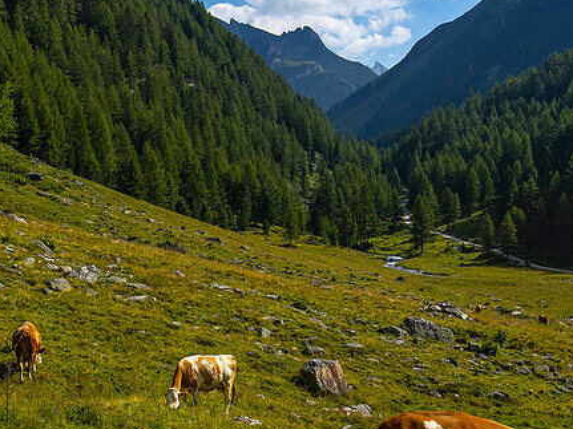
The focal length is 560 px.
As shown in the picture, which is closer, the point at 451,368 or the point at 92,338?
the point at 92,338

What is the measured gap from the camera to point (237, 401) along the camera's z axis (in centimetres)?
1842

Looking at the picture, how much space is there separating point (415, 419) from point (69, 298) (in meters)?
19.3

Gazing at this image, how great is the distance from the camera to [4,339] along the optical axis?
18.1 metres

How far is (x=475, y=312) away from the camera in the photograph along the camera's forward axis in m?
51.2

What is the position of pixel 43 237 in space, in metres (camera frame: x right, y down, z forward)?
(-15.50, 1.67, 35.25)

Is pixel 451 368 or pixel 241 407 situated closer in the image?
pixel 241 407

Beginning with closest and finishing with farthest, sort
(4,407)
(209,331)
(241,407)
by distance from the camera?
(4,407) < (241,407) < (209,331)

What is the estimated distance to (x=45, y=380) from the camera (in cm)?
1563

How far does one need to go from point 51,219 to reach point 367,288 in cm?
3250

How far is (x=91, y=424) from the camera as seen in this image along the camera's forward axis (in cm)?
1227

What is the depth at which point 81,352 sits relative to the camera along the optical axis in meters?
19.1

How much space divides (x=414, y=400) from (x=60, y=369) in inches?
544

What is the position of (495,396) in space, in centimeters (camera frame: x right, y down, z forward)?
(924, 825, 2443)

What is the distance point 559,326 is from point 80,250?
4079 cm

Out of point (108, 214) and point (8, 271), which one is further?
point (108, 214)

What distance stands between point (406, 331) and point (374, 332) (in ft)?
7.94

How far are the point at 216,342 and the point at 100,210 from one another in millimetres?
47333

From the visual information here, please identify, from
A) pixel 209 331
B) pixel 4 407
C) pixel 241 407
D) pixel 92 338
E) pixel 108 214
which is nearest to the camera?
pixel 4 407

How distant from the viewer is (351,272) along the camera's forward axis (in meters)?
70.1

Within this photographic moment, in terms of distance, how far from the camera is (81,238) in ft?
132

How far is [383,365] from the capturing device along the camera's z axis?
85.1 feet

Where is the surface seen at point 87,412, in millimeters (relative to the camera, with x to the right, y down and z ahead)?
(-4743, 4745, 12646)
